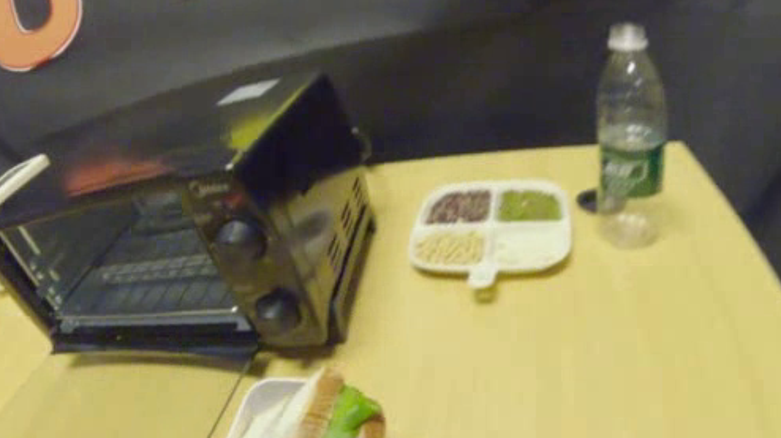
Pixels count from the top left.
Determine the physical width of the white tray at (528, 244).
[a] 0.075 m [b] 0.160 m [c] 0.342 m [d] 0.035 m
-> b
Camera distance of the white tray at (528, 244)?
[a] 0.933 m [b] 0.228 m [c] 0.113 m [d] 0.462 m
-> d
